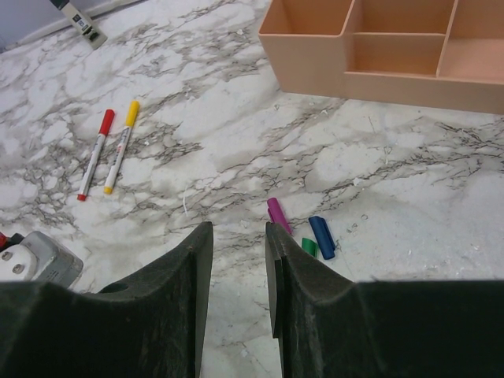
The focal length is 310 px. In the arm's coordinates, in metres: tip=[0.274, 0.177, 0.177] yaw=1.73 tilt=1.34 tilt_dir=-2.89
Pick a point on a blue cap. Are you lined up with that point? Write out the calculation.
Blue cap: at (317, 222)
Spot straight below the gripper: (309, 278)
Error right in the image ≈ 0.014 m
Error up in the image ≈ 0.049 m
Image right, in the arm's axes = (cos(yaw), sin(yaw)) = (cos(1.73), sin(1.73)) = (-0.159, 0.987)
Image up, in the arm's axes = (-sin(yaw), cos(yaw)) = (-0.987, -0.159)
Move = error right · image right + error up · image up = 0.014 · (-0.159, 0.987) + 0.049 · (-0.987, -0.159) = (-0.051, 0.006) m
New position = tip + move = (0.274, 0.177) + (-0.051, 0.006) = (0.223, 0.183) m
Distance to move = √((-0.051)² + 0.006²) = 0.051 m
Lined up (within 0.02 m)? 0.051 ≥ 0.02, so no
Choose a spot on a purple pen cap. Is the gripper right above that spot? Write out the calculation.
Purple pen cap: at (277, 216)
Spot straight below the gripper: (309, 278)
Error right in the image ≈ -0.025 m
Error up in the image ≈ 0.060 m
Image right, in the arm's axes = (cos(yaw), sin(yaw)) = (cos(1.73), sin(1.73)) = (-0.159, 0.987)
Image up, in the arm's axes = (-sin(yaw), cos(yaw)) = (-0.987, -0.159)
Move = error right · image right + error up · image up = -0.025 · (-0.159, 0.987) + 0.060 · (-0.987, -0.159) = (-0.055, -0.034) m
New position = tip + move = (0.274, 0.177) + (-0.055, -0.034) = (0.219, 0.143) m
Distance to move = √((-0.055)² + (-0.034)²) = 0.065 m
Lined up (within 0.02 m)? 0.065 ≥ 0.02, so no
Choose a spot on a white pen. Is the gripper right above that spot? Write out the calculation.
White pen: at (135, 105)
Spot straight below the gripper: (309, 278)
Error right in the image ≈ -0.223 m
Error up in the image ≈ 0.255 m
Image right, in the arm's axes = (cos(yaw), sin(yaw)) = (cos(1.73), sin(1.73)) = (-0.159, 0.987)
Image up, in the arm's axes = (-sin(yaw), cos(yaw)) = (-0.987, -0.159)
Move = error right · image right + error up · image up = -0.223 · (-0.159, 0.987) + 0.255 · (-0.987, -0.159) = (-0.216, -0.261) m
New position = tip + move = (0.274, 0.177) + (-0.216, -0.261) = (0.058, -0.084) m
Distance to move = √((-0.216)² + (-0.261)²) = 0.339 m
Lined up (within 0.02 m)? 0.339 ≥ 0.02, so no
